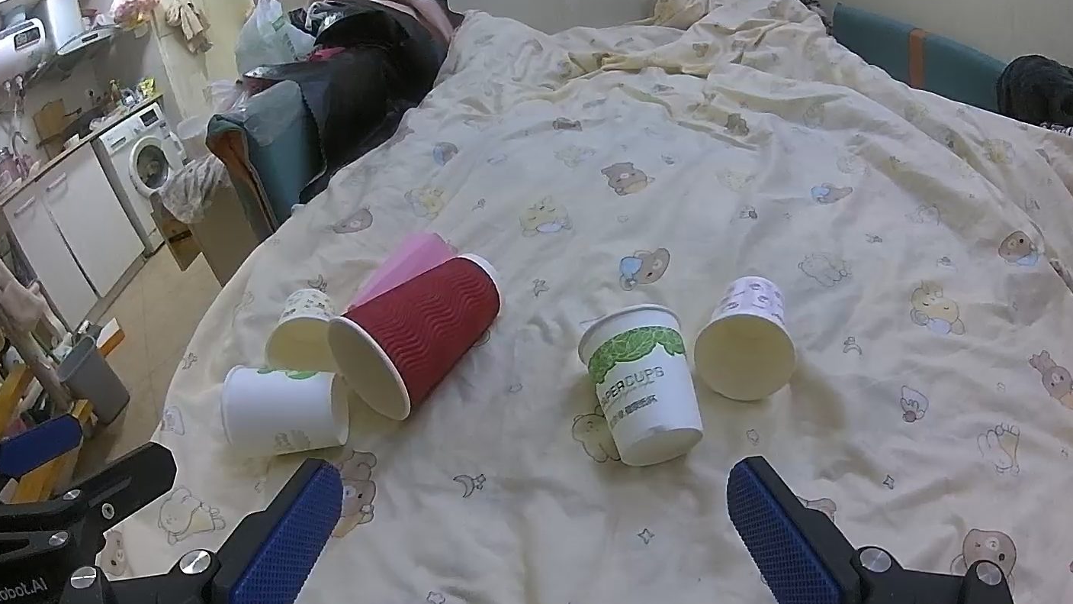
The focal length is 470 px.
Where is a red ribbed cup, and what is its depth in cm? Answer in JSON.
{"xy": [416, 341], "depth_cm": 31.3}
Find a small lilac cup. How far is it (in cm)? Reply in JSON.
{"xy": [746, 334], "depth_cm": 28.2}
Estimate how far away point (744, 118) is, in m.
0.659
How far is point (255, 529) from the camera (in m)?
0.076
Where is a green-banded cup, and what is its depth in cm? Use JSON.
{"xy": [646, 380], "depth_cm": 26.7}
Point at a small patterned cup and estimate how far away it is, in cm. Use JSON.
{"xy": [300, 329], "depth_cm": 33.2}
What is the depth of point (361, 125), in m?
0.822
